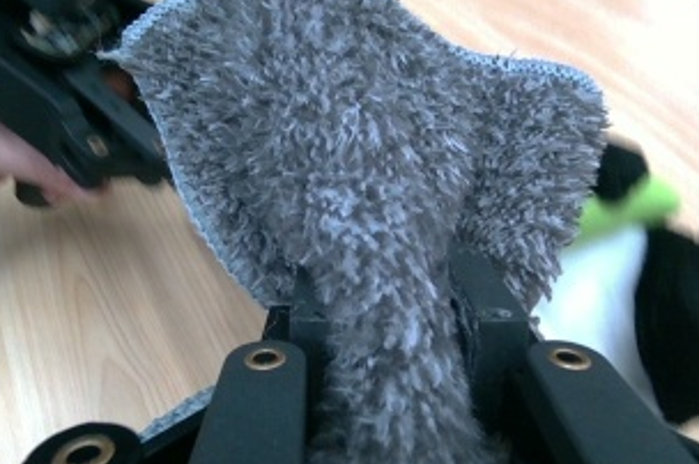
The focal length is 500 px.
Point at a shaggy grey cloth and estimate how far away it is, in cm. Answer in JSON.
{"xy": [366, 136], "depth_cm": 9.6}
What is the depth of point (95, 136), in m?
0.18
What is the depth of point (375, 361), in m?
0.07
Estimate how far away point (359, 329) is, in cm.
7.8
